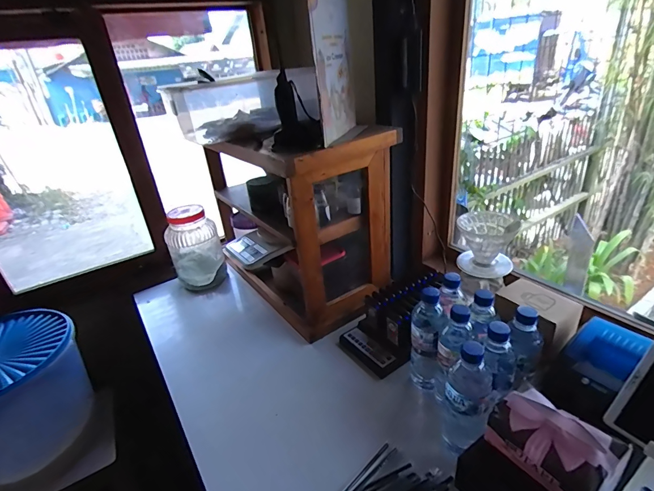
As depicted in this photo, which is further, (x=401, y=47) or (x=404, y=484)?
(x=401, y=47)

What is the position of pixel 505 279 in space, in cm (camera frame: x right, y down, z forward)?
(35.4, 6.7, 71.9)

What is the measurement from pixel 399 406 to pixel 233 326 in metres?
0.493

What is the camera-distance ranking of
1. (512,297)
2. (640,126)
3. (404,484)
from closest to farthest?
(404,484)
(512,297)
(640,126)

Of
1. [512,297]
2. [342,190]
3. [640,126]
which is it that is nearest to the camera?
[512,297]

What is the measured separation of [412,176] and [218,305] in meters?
0.676

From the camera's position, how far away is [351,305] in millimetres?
931

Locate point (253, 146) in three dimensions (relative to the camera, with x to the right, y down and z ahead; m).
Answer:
(-0.166, -0.222, 0.815)

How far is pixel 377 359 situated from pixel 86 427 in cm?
81.5

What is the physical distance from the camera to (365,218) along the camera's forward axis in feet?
2.891

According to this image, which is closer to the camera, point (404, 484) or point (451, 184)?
point (404, 484)

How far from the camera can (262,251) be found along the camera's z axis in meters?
0.910

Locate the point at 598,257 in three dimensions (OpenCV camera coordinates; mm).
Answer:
(1785, 80, 2385)

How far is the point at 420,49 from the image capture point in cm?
78.0

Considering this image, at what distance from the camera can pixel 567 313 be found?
0.622 m

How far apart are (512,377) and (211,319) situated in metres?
0.777

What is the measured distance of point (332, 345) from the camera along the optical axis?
0.880 m

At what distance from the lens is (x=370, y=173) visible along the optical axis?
0.826 meters

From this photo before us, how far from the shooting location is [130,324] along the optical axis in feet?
3.657

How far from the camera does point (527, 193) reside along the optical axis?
252.8 cm

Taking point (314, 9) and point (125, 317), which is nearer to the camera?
point (314, 9)

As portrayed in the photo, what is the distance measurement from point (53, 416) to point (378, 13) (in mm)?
1287

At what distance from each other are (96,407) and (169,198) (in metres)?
0.666
